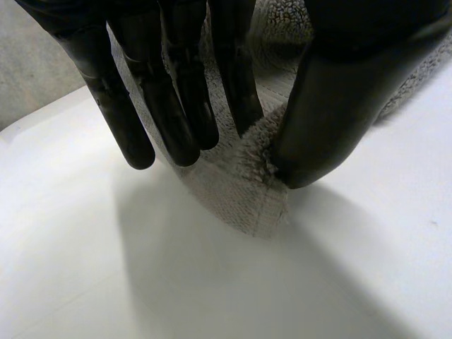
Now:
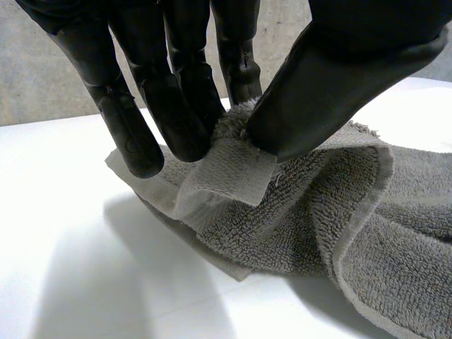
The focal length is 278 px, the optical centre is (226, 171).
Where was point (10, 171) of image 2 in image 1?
[52, 141]
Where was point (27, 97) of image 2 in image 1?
[40, 76]
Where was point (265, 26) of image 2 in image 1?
out of view
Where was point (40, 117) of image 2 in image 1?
[61, 93]
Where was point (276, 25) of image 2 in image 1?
out of view
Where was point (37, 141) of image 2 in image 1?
[65, 111]
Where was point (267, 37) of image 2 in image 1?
out of view
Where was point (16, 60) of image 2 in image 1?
[14, 37]
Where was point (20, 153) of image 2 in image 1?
[55, 125]
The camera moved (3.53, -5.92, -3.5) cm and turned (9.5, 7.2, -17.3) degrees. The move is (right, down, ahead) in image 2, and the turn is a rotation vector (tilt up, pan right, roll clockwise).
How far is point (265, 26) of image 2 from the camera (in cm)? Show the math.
Match in image 1: out of view, so can't triangulate
Depth by eye ≈ 66.7 cm
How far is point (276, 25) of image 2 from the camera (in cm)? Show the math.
Match in image 1: out of view, so can't triangulate
Depth by eye ≈ 67.6 cm
